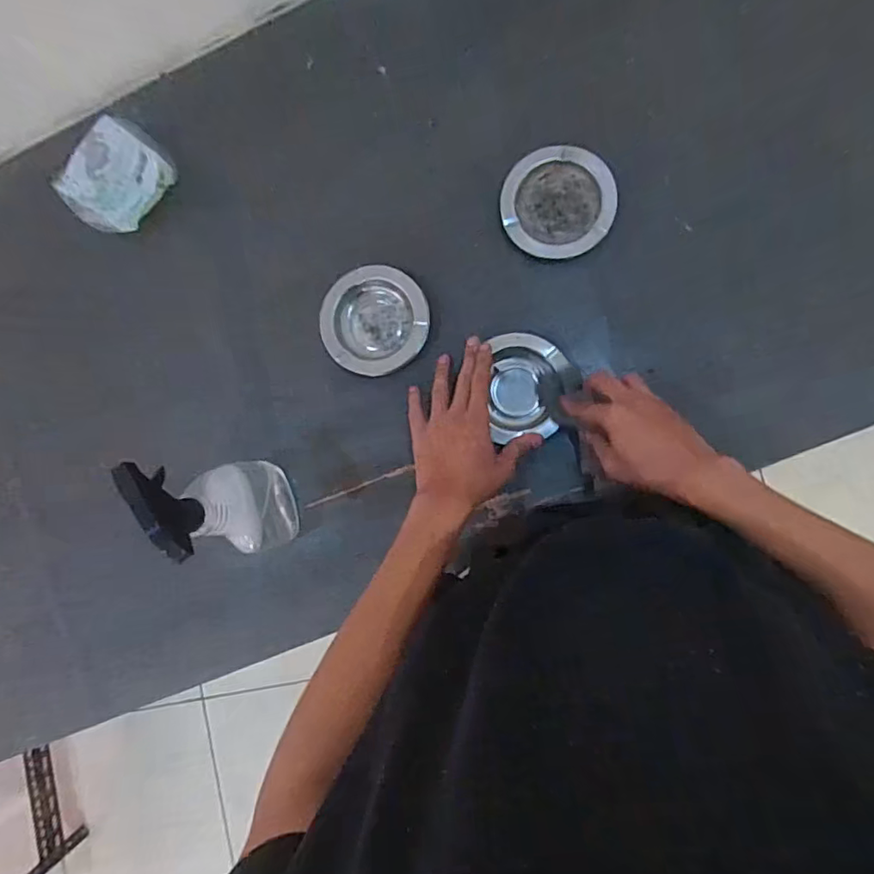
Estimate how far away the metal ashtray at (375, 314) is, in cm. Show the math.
Edge pixels: (375, 264), (374, 377)
Real size ≈ 12.7 cm
Apparent size = √((375 − 374)² + (377 − 264)²) = 113 px
Focal length ≈ 560 px
Distance = focal length × real size / apparent size = 560 × 12.7 / 113 = 62.9 cm
